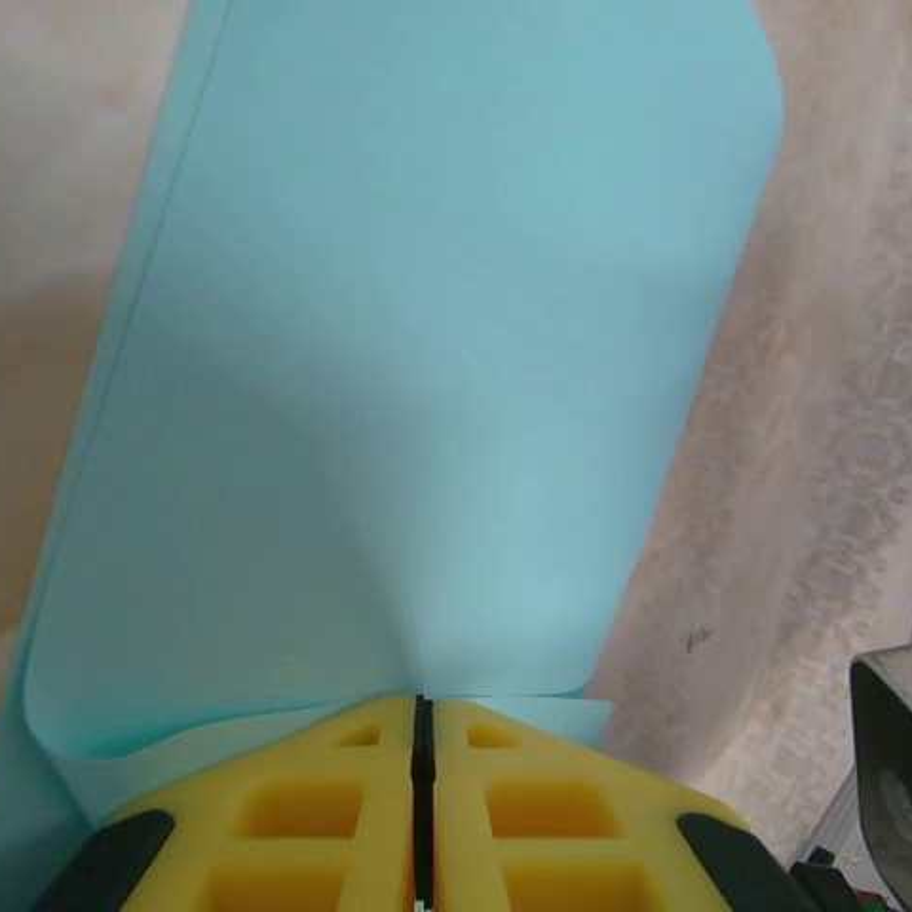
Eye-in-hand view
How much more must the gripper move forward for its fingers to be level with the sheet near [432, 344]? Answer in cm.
1.0 cm
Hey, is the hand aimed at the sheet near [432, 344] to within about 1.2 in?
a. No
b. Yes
a
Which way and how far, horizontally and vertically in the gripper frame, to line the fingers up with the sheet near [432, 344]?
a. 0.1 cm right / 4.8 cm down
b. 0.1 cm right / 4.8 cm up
b
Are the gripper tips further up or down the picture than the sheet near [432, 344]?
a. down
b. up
a
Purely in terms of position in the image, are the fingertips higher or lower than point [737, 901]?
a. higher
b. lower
a
